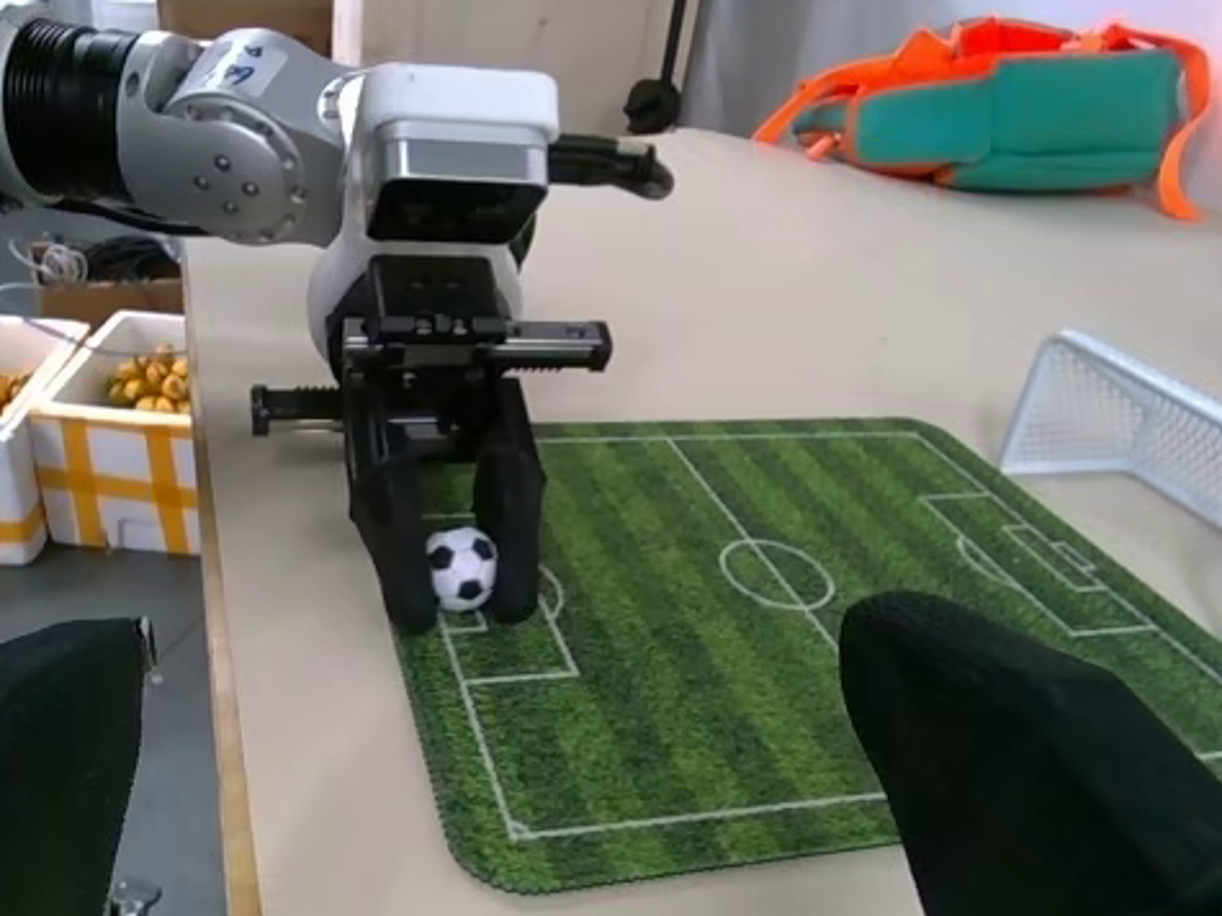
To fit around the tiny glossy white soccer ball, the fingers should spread 1.6 centimetres.
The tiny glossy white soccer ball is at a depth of 26.0 centimetres.
